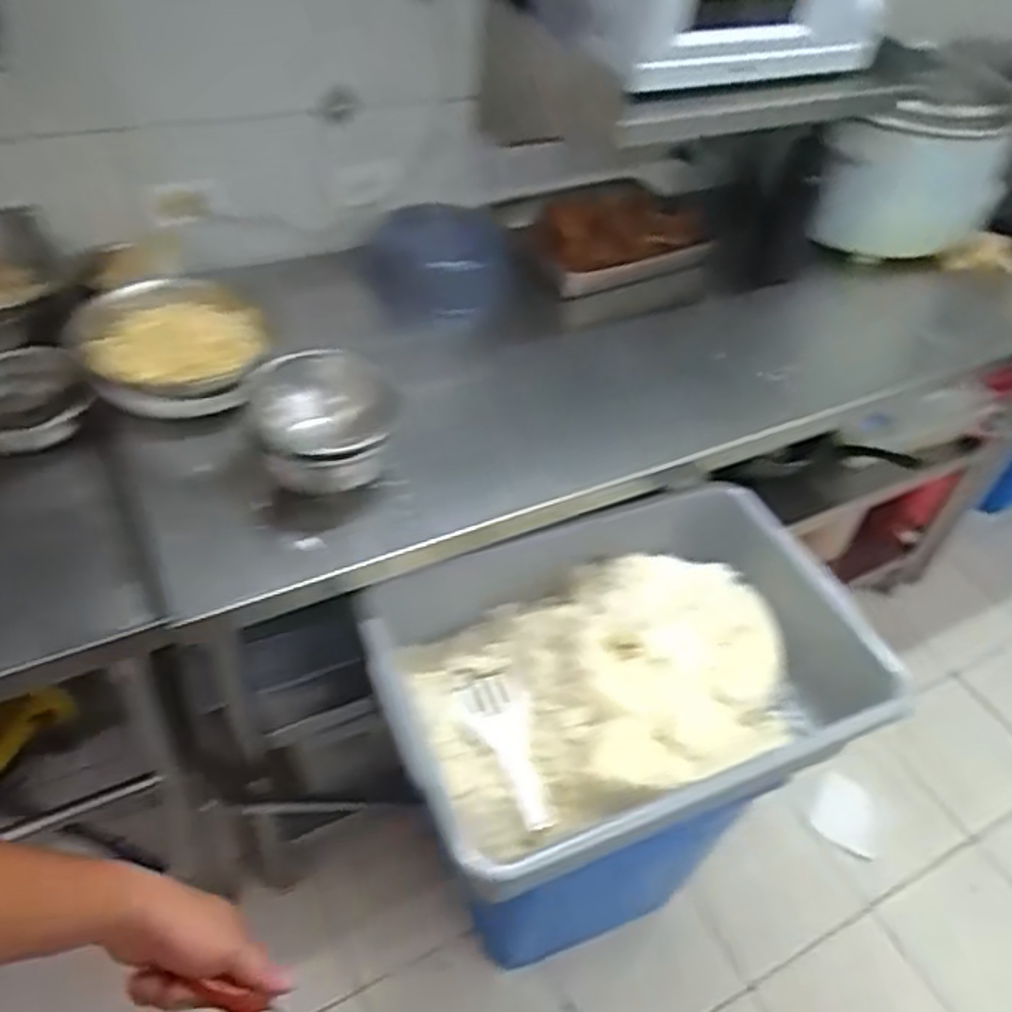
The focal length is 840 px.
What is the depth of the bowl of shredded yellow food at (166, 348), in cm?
116.7
